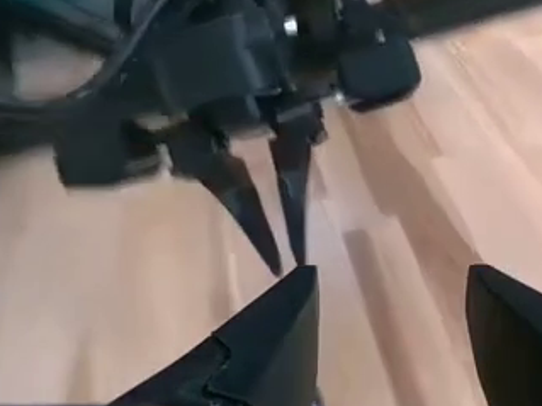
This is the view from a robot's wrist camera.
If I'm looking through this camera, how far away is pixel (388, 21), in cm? 57.5 cm
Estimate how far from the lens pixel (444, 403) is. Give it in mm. 308 mm
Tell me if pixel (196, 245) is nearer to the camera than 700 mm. yes
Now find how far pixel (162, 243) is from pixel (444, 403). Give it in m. 0.256 m
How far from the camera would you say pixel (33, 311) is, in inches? 17.7 in
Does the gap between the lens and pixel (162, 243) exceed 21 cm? yes
